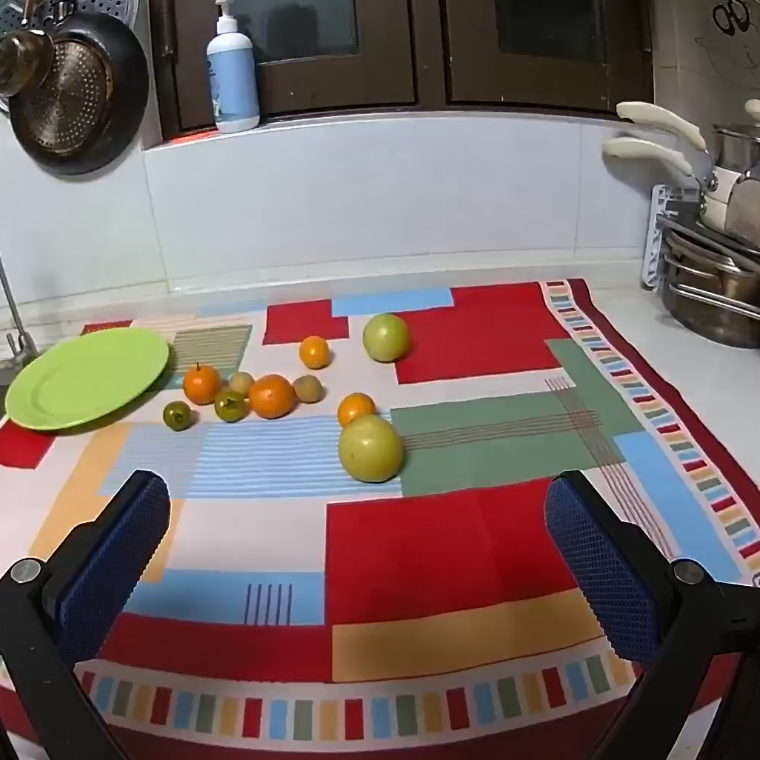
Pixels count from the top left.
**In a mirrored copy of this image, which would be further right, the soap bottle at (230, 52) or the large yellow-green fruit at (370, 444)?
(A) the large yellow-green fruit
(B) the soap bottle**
B

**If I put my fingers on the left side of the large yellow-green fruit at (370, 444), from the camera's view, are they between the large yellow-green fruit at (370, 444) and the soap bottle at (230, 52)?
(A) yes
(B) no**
A

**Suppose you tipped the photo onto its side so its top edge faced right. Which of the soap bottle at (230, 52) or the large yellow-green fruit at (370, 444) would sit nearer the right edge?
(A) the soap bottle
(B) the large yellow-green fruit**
A

